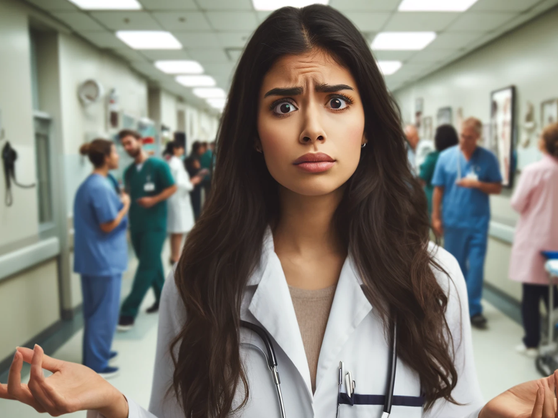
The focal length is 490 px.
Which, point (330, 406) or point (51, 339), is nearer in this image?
point (330, 406)

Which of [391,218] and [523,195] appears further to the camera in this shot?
[523,195]

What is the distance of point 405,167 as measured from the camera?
1.02m

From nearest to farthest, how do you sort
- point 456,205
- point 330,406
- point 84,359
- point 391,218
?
1. point 330,406
2. point 391,218
3. point 84,359
4. point 456,205

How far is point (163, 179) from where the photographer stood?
12.9 ft

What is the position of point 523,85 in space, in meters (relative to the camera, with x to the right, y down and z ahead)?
(2.30, -1.16, 4.47)

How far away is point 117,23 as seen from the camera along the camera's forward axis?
15.2 feet

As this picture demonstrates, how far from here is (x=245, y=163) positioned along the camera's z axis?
3.28ft

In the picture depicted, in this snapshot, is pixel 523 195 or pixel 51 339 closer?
pixel 523 195

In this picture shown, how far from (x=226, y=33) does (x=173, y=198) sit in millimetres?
1806

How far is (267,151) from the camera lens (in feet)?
2.83

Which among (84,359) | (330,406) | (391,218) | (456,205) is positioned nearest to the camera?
(330,406)

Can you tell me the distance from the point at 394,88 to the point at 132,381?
27.1ft

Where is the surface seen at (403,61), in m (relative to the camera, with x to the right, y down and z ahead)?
(1.73, -2.05, 6.71)

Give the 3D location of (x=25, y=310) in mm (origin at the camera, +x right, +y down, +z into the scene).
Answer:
(-1822, 732, 3640)

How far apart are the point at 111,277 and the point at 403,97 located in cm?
812

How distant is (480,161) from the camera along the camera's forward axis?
3.64 meters

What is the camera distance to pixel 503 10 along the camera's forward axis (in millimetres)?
4072

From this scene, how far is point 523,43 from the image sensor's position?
14.7ft

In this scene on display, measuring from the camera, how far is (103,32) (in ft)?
16.1

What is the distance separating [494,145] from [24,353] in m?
5.33

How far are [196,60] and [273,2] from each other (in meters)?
2.68

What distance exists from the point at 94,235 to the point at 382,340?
2490 mm
